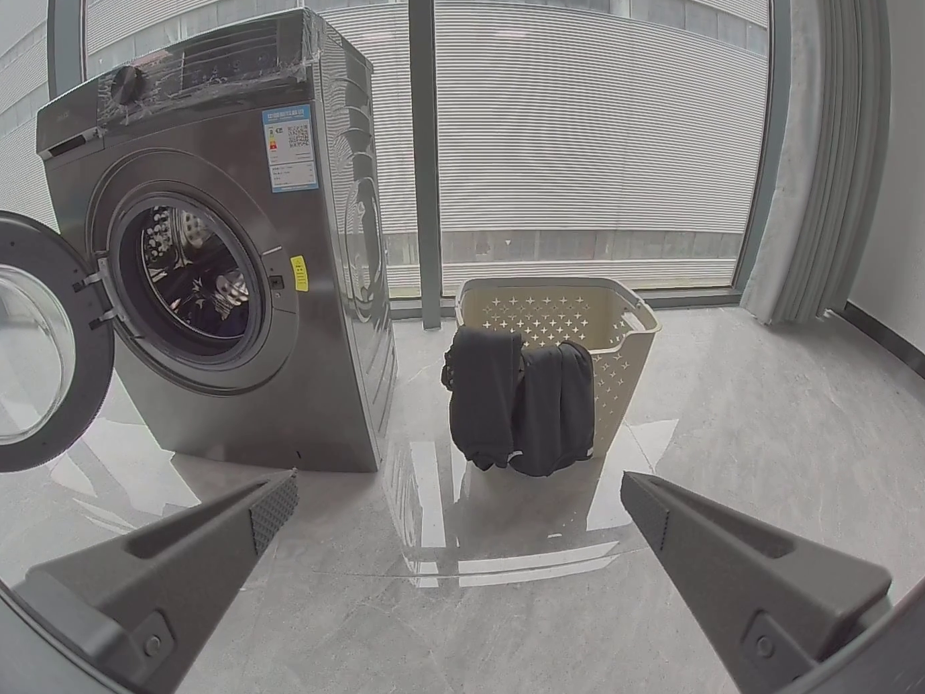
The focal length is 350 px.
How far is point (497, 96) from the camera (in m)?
1.08
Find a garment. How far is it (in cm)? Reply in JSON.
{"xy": [482, 360], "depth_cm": 54.9}
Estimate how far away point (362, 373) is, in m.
0.61
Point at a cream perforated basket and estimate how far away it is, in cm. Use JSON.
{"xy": [599, 313], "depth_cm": 79.3}
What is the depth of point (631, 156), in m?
1.18
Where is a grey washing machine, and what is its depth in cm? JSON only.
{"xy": [214, 170], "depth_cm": 41.7}
